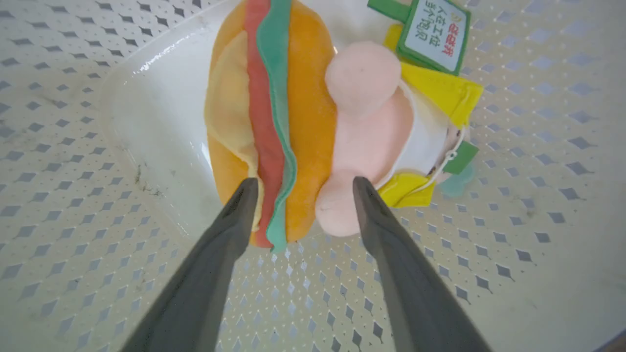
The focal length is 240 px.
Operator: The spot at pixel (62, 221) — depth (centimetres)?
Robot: 13.8 centimetres
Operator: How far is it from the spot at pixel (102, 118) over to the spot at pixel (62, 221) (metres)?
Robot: 0.076 metres
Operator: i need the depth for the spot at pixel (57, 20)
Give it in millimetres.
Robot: 103 millimetres
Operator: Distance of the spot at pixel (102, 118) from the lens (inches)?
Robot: 6.7 inches
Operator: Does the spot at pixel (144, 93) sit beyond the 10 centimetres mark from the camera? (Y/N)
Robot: Y
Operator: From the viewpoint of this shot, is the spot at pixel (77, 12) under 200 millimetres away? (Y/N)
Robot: Y
